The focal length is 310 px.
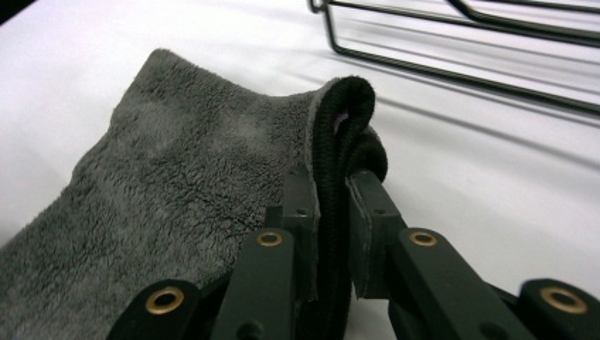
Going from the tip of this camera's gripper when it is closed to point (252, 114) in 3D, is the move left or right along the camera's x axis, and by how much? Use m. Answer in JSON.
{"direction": "left", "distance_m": 0.031}

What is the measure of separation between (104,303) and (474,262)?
0.453ft

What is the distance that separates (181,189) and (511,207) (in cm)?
13.6

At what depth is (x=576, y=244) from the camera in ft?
0.361

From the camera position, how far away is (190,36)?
0.238 metres

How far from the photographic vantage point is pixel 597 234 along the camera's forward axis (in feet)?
0.362

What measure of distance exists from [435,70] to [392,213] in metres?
0.123

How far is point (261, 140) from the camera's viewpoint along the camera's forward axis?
13.1cm

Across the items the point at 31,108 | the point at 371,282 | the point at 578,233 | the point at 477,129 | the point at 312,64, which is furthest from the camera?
the point at 31,108

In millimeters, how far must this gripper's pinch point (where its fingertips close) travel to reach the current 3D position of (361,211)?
38

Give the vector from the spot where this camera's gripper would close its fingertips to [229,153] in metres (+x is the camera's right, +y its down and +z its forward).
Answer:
(-0.039, -0.014, 0.022)

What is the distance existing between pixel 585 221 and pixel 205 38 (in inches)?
9.55

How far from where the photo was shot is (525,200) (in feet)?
0.399

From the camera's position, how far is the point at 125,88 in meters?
0.221

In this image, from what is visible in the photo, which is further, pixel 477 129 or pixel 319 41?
pixel 319 41

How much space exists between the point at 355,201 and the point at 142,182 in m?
0.110

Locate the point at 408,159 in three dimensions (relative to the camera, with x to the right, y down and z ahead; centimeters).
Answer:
(5.0, -0.5, 14.2)

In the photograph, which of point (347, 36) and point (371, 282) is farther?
point (347, 36)

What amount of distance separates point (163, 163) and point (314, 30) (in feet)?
0.435

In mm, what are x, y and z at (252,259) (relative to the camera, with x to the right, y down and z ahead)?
(-9, 18, 60)

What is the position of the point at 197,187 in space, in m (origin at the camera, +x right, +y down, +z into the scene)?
(-0.044, 0.008, 0.131)

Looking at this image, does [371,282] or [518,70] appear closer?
[371,282]

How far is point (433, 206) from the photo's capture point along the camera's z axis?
0.129m

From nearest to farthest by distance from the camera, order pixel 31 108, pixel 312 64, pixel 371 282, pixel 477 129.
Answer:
pixel 371 282 < pixel 477 129 < pixel 312 64 < pixel 31 108

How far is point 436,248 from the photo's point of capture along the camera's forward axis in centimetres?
6.4

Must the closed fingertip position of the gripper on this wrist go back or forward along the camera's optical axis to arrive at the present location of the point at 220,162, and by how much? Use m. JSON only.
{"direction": "forward", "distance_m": 0.021}

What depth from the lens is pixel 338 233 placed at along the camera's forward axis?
85mm
